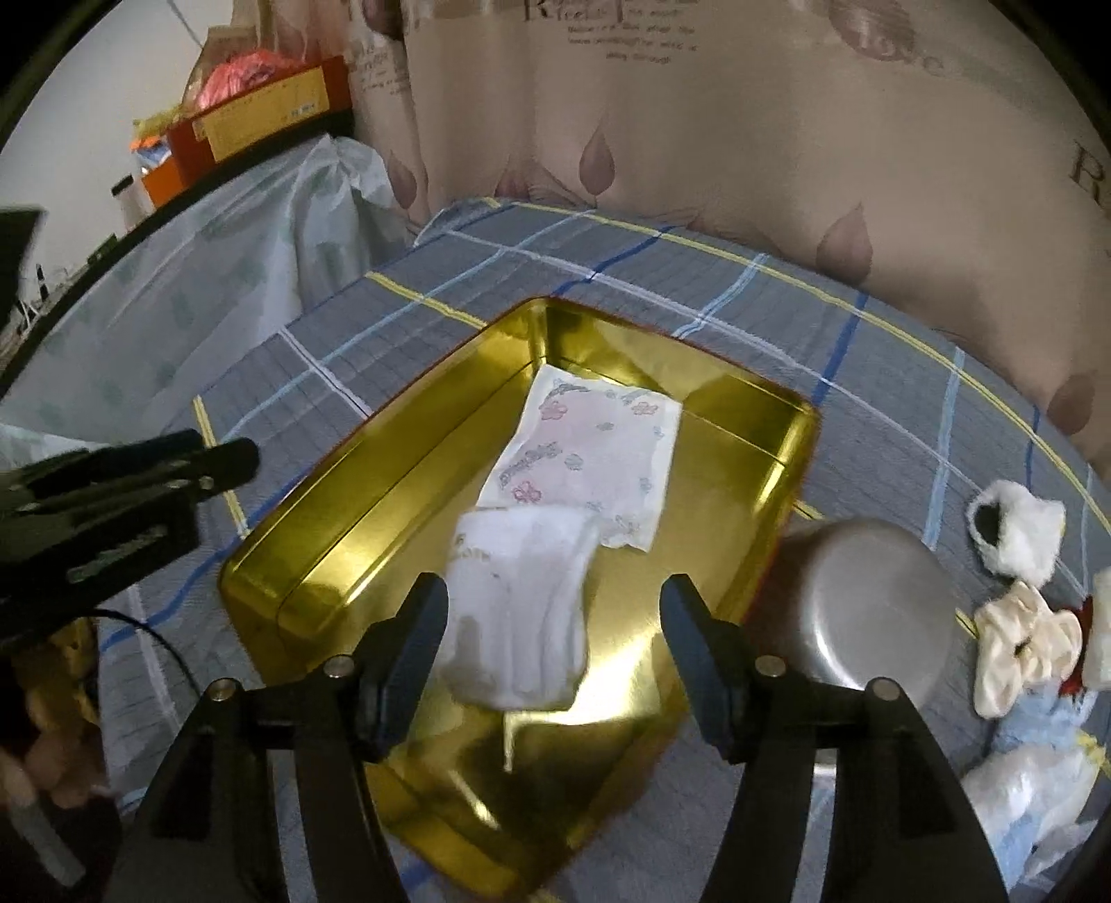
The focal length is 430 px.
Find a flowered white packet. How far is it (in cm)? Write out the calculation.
Location: (591, 459)
Endpoints: (515, 432), (668, 481)
Apparent size = √((668 − 515)² + (481 − 432)²) = 161 px
Actual size ≈ 8.1 cm
Distance from the camera = focal length × actual size ÷ apparent size = 430 × 8.1 ÷ 161 = 21.6 cm
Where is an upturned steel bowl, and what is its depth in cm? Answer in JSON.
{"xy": [875, 598], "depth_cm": 12.3}
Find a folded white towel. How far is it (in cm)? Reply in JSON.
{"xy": [521, 612], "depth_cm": 14.5}
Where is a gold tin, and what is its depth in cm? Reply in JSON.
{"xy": [389, 487], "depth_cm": 21.3}
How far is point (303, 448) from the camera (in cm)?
24.5
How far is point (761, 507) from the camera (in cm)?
19.4
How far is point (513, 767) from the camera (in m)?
0.137
